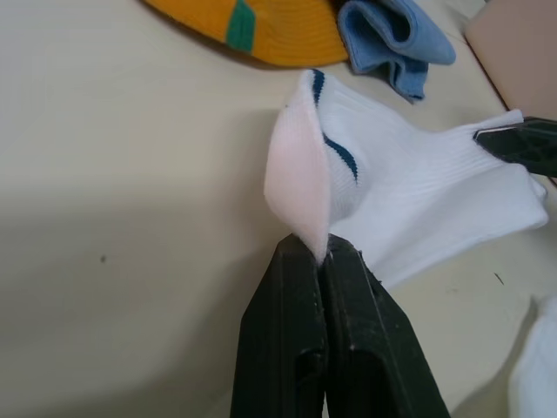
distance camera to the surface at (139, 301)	7.6 cm
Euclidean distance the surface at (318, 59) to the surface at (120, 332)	14.3 cm
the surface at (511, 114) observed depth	20.3 cm
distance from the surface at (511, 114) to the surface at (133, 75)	20.9 cm
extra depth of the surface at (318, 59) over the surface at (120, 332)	9.2 cm
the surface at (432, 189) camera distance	15.4 cm
